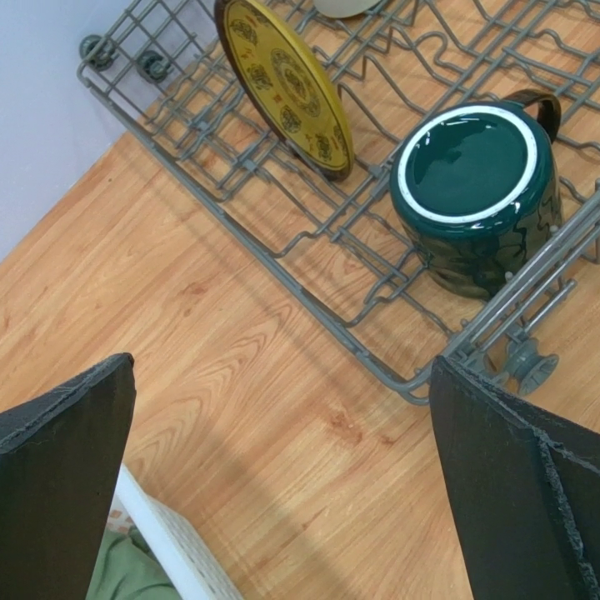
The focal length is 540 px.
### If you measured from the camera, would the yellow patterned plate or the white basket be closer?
The white basket is nearer.

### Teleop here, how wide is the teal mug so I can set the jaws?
My estimate is 8.3 cm.

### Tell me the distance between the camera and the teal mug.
27.4 cm from the camera.

